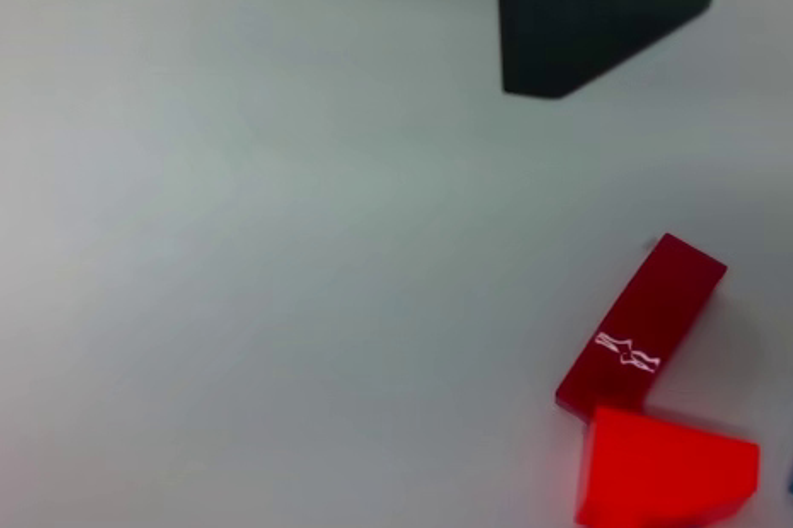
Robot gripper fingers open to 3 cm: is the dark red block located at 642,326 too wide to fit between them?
Nope
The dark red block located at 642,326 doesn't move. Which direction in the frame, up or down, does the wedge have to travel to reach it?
up
